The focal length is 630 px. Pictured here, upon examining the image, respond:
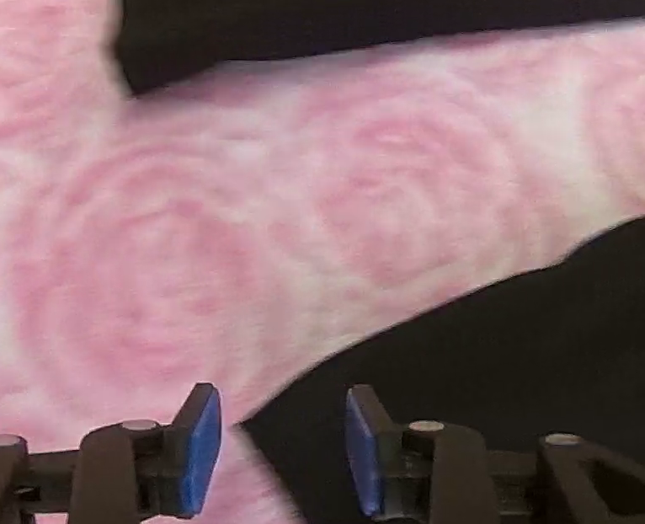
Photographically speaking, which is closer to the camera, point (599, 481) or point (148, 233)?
point (599, 481)

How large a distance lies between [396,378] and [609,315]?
0.293 feet

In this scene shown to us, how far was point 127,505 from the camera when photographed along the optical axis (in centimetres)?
7.9

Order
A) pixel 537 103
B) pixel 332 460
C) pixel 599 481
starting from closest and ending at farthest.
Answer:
pixel 599 481 → pixel 332 460 → pixel 537 103

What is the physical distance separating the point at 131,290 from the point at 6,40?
0.154 meters

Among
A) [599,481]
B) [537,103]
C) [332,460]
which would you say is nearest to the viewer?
[599,481]

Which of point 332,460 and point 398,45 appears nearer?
point 332,460

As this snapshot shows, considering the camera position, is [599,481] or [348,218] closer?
[599,481]

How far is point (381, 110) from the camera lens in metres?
0.261

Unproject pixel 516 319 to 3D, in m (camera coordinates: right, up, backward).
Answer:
(0.074, -0.022, -0.230)

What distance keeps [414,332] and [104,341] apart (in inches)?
4.65

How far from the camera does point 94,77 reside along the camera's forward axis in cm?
26.5

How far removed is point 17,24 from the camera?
0.275m

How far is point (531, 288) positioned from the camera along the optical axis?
23.3 cm

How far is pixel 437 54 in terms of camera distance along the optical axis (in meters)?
0.271

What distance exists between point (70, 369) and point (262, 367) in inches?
2.96

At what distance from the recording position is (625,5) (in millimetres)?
281

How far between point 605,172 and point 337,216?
4.79 inches

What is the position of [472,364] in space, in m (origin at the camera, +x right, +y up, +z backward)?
(0.056, -0.038, -0.225)

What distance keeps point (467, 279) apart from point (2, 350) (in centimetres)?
18.8

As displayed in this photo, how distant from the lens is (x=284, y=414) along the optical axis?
21.9 centimetres

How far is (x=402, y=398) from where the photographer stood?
0.221m

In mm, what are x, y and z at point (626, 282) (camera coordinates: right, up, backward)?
(124, -8, -231)
